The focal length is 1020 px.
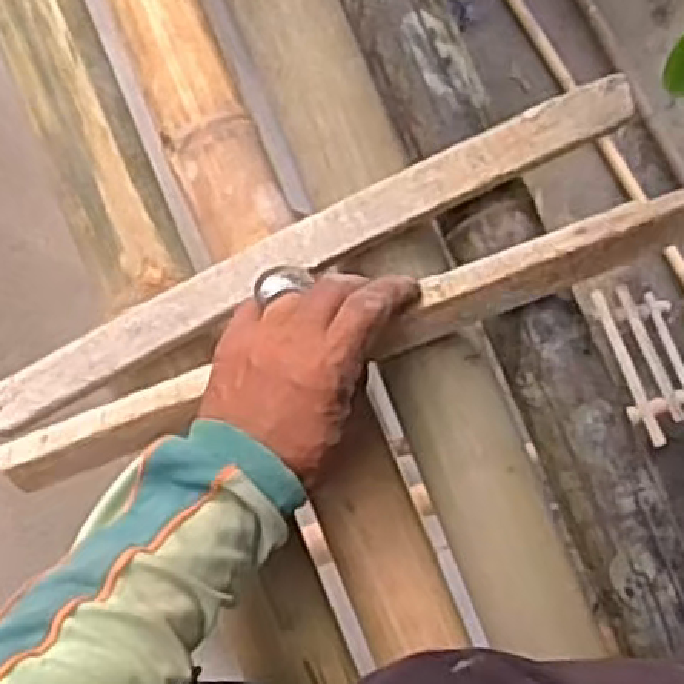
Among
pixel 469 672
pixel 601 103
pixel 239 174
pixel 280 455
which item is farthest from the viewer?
pixel 239 174

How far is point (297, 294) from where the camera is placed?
22.03 inches

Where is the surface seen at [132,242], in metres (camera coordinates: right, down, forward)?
(-0.126, -0.061, 0.637)

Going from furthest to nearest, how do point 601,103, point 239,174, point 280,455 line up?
point 239,174
point 601,103
point 280,455

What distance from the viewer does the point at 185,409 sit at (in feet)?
1.93

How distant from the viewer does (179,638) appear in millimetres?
462

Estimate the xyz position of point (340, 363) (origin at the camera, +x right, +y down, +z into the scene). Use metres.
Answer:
(0.000, 0.011, 0.522)

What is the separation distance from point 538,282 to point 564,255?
0.02 m

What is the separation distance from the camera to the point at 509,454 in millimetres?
596

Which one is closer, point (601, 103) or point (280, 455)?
point (280, 455)

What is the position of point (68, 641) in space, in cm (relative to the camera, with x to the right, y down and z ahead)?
(-11.1, 12.2, 42.6)

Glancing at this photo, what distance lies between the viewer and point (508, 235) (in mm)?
598

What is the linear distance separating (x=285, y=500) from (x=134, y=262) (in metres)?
0.19

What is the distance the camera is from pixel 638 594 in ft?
1.88

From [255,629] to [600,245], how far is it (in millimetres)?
304

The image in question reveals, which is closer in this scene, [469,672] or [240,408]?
[469,672]

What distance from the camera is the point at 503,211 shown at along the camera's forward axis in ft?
1.97

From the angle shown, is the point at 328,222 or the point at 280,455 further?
the point at 328,222

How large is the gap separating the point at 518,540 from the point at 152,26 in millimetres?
382

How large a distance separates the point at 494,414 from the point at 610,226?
0.13m

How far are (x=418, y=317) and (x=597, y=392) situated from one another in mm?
115

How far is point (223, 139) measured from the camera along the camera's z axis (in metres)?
0.64

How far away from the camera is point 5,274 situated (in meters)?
1.16
